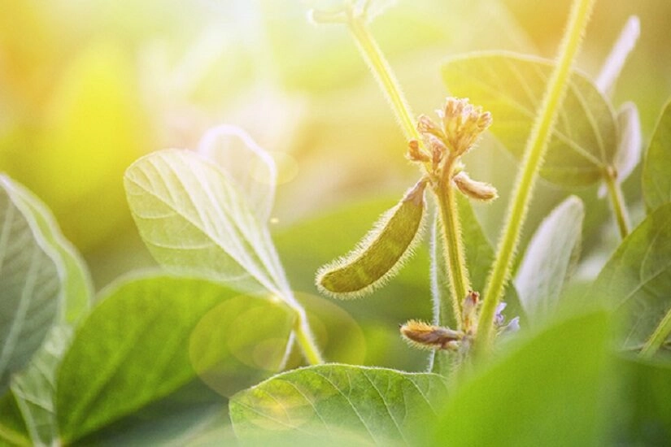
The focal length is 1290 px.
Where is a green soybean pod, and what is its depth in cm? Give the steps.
Position in the image: (377, 250)
Edges: (332, 296), (425, 180)
Apparent size = sqrt((425 - 332)**2 + (296 - 180)**2) = 149 px
Physical size ~ 3.6 cm
Distance = focal length * physical size / apparent size = 1290 * 3.6 / 149 = 31.2 cm
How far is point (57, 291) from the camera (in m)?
0.390
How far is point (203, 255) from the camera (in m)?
0.364
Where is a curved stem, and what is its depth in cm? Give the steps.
Position in the image: (383, 75)
Edges: (350, 11), (417, 140)
Apparent size = sqrt((417 - 350)**2 + (140 - 11)**2) = 145 px
Physical size ~ 3.7 cm
Distance = focal length * physical size / apparent size = 1290 * 3.7 / 145 = 32.9 cm
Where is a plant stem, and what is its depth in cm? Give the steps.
Position in the image: (453, 245)
Edges: (448, 167), (459, 327)
Apparent size = sqrt((459 - 448)**2 + (327 - 167)**2) = 160 px
Physical size ~ 3.9 cm
Distance = focal length * physical size / apparent size = 1290 * 3.9 / 160 = 31.4 cm
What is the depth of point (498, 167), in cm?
50.4
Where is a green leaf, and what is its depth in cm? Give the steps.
Position in the image: (522, 104)
Edges: (454, 58), (612, 161)
Apparent size = sqrt((612 - 454)**2 + (161 - 58)**2) = 189 px
Physical size ~ 6.0 cm
Distance = focal length * physical size / apparent size = 1290 * 6.0 / 189 = 41.0 cm
